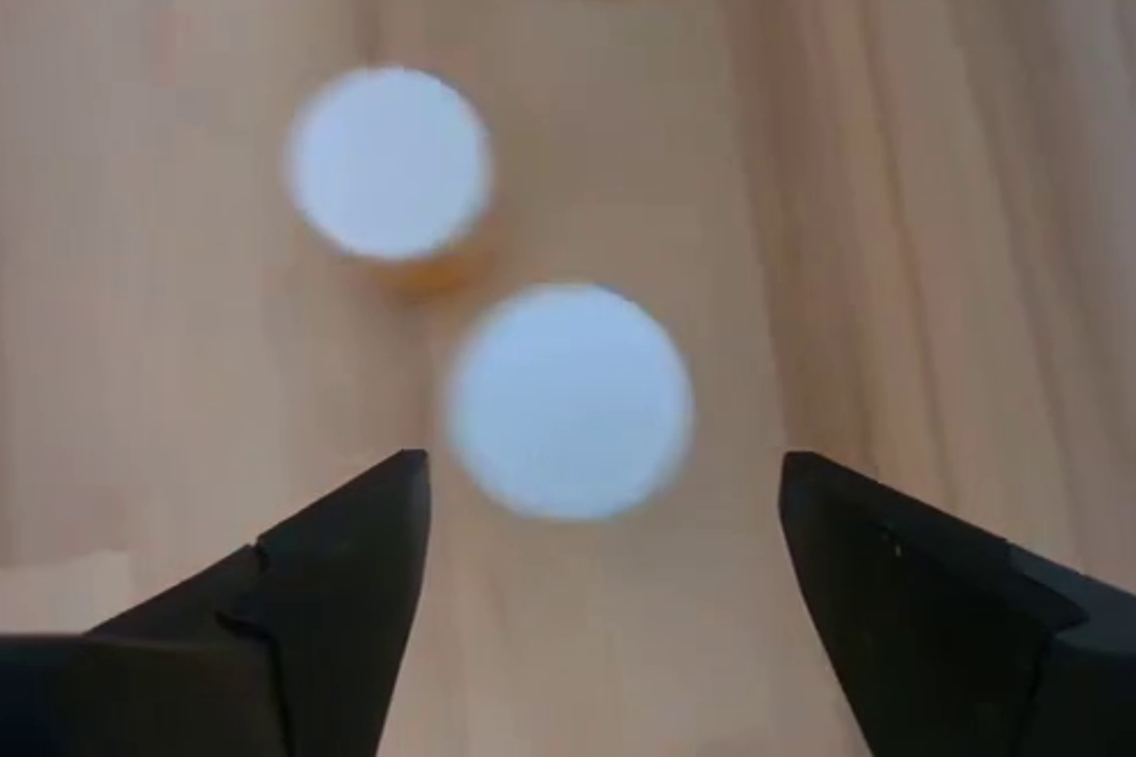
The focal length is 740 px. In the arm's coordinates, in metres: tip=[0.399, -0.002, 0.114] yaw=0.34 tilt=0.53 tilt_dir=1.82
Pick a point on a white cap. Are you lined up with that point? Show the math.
White cap: at (566, 381)
Going straight down, the gripper lands at: (596, 479)
Offset right in the image ≈ -0.006 m
Offset up in the image ≈ 0.017 m
Image right, in the arm's axes = (cos(yaw), sin(yaw)) = (cos(0.34), sin(0.34)) = (0.943, 0.333)
Image up, in the arm's axes = (-sin(yaw), cos(yaw)) = (-0.333, 0.943)
Move = offset right × image right + offset up × image up = -0.006 × (0.943, 0.333) + 0.017 × (-0.333, 0.943) = (-0.011, 0.014) m
Target = tip + move = (0.399, -0.002) + (-0.011, 0.014) = (0.388, 0.012) m
Distance to move = √((-0.011)² + 0.014²) = 0.018 m
Lined up (within 0.02 m)? 0.018 < 0.02, so yes
